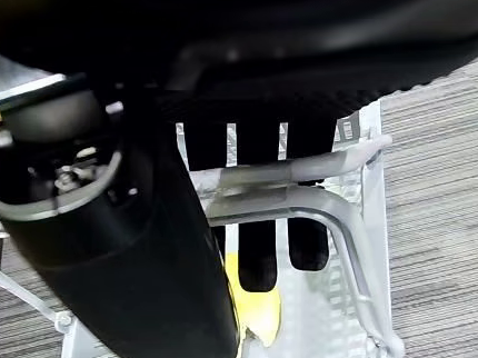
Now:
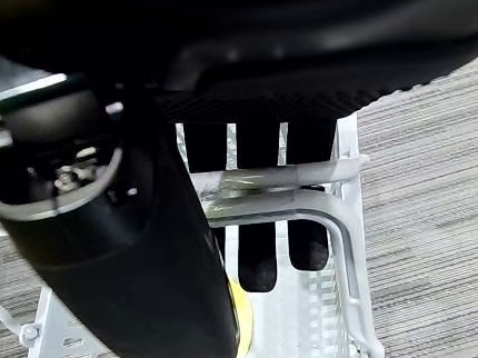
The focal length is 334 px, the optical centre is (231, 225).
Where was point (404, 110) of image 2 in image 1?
[438, 107]
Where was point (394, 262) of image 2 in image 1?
[420, 262]
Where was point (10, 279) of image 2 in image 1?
hidden
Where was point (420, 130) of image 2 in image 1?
[454, 128]
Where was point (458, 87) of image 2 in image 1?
out of view
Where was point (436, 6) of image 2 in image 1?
on the gripper
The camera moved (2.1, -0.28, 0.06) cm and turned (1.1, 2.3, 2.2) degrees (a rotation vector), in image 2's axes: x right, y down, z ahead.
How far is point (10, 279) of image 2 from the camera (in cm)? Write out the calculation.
In image 1: hidden, so can't triangulate
Estimated depth ≈ 71.8 cm
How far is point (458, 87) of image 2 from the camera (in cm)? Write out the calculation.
In image 1: out of view, so can't triangulate
Estimated depth ≈ 77.5 cm
